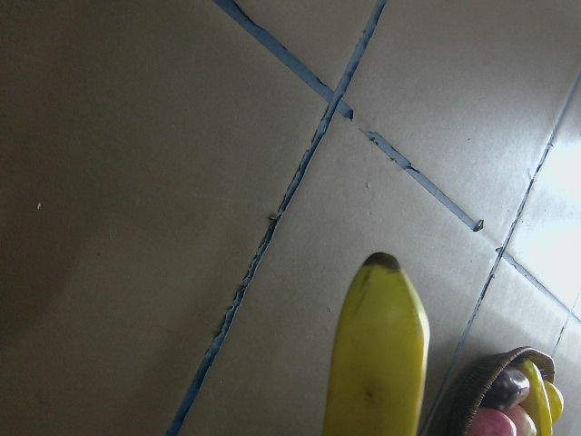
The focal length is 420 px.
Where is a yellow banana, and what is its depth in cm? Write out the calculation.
Position in the image: (382, 336)
Edges: (335, 342), (426, 352)
Size in the image = √((426 − 335)² + (352 − 342)²) = 92 px
Real size ≈ 2.6 cm
Depth = focal length × real size / size in the image = 420 × 2.6 / 92 = 11.9 cm
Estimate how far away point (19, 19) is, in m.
0.213
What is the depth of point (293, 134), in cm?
33.4
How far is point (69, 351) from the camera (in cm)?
26.8
